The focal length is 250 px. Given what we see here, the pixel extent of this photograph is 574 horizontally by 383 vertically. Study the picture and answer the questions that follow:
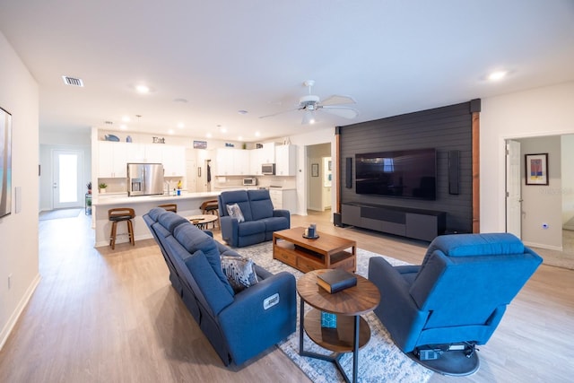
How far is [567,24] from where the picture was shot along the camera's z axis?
226cm

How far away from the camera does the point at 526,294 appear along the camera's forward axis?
2895mm

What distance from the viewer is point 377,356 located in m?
1.91

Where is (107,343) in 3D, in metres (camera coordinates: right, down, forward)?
(-1.51, 1.28, 2.10)

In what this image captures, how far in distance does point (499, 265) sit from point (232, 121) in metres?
5.64

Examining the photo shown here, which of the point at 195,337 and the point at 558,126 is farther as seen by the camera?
the point at 558,126

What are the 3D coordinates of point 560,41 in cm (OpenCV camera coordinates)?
(280, -153, 254)

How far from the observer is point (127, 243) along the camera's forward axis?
502 centimetres

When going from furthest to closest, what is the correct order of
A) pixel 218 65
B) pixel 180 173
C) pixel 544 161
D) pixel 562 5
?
pixel 180 173 > pixel 544 161 > pixel 218 65 > pixel 562 5

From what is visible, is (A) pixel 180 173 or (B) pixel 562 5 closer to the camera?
(B) pixel 562 5

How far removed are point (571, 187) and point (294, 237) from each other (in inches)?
232

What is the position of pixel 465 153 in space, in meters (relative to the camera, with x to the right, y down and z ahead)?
(3.34, -0.70, 4.65)

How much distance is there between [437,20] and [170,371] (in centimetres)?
354

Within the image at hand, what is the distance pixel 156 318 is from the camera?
2.44 m

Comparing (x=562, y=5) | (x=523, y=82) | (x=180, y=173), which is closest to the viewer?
(x=562, y=5)

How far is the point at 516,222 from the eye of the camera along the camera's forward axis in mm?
4570

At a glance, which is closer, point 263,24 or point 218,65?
point 263,24

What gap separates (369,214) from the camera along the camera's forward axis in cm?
569

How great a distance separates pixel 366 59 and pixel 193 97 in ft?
9.24

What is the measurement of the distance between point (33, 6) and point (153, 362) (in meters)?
2.90

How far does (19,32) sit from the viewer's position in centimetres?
228

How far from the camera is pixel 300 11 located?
203 centimetres

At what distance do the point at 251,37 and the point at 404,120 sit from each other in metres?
4.30
